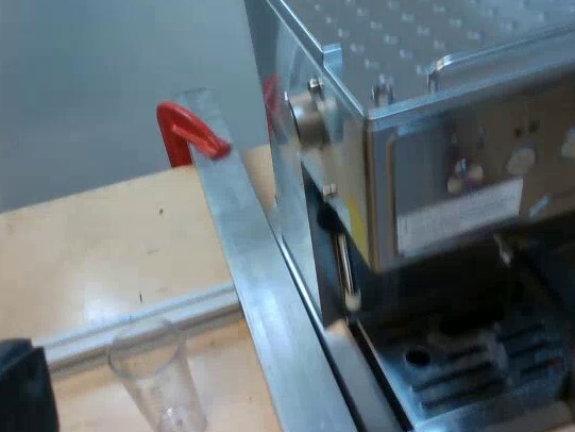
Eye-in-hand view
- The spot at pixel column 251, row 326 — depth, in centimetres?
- about 55.1 cm
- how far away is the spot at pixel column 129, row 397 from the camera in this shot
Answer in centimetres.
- about 57.8 cm
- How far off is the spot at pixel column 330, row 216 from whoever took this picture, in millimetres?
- about 450 mm
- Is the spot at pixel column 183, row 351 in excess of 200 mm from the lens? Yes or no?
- yes
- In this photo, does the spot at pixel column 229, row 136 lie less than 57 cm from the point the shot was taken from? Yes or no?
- no
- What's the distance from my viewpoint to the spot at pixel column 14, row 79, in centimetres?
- about 105.8 cm
